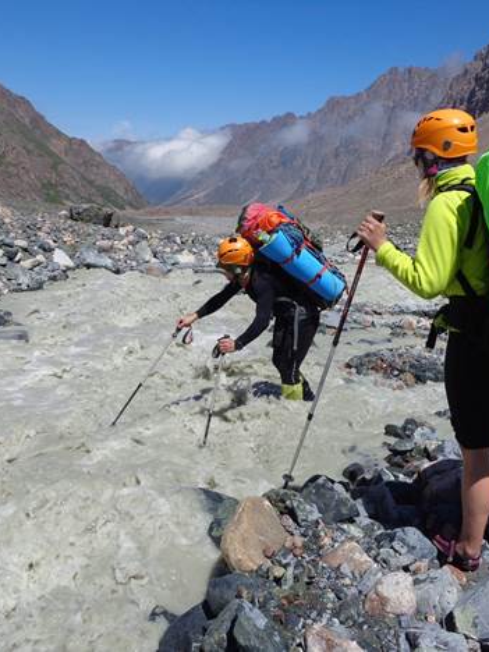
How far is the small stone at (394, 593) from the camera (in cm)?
381.4
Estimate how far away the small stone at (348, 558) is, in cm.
421.5
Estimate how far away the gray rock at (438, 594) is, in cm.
385.0
